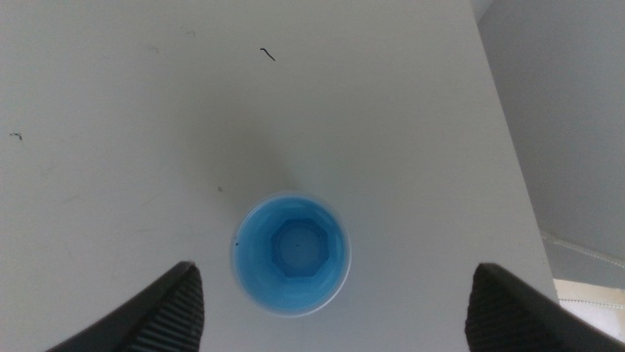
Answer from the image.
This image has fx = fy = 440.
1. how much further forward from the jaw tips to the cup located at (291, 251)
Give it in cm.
19.9
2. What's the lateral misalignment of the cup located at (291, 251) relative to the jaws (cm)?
left: 2.4
